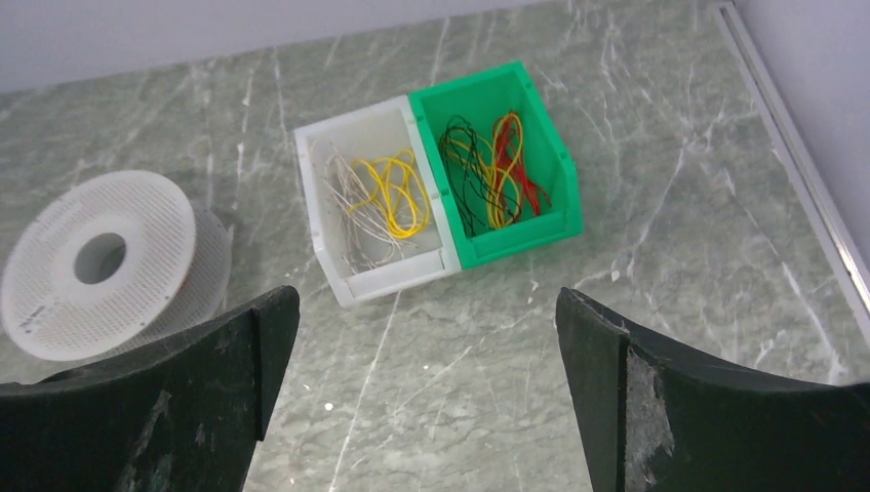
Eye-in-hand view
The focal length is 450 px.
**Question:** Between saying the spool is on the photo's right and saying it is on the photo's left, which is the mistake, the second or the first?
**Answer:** The first

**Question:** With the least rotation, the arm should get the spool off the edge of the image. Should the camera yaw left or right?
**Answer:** Right

